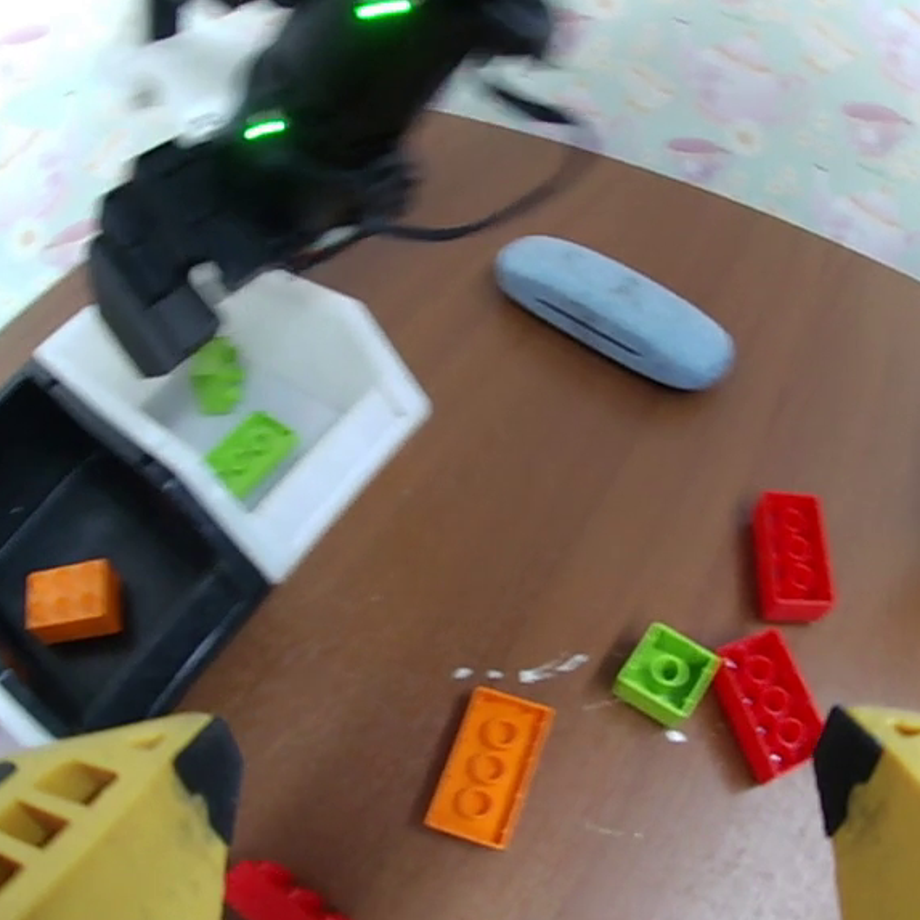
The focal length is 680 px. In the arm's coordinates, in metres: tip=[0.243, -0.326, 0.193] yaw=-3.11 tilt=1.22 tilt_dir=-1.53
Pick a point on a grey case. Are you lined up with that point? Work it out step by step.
Grey case: at (614, 313)
Spot straight below the gripper: (520, 873)
Gap right in the image ≈ 0.056 m
Gap up in the image ≈ 0.288 m
Image right, in the arm's axes = (cos(yaw), sin(yaw)) = (cos(-3.11), sin(-3.11)) = (-1.000, -0.032)
Image up, in the arm's axes = (-sin(yaw), cos(yaw)) = (0.032, -1.000)
Move = gap right × image right + gap up × image up = 0.056 × (-1.000, -0.032) + 0.288 × (0.032, -1.000) = (-0.047, -0.290) m
New position = tip + move = (0.243, -0.326) + (-0.047, -0.290) = (0.196, -0.616) m
Length of the move = √((-0.047)² + (-0.290)²) = 0.294 m
Lined up (within 0.02 m)? 0.294 ≥ 0.02, so no
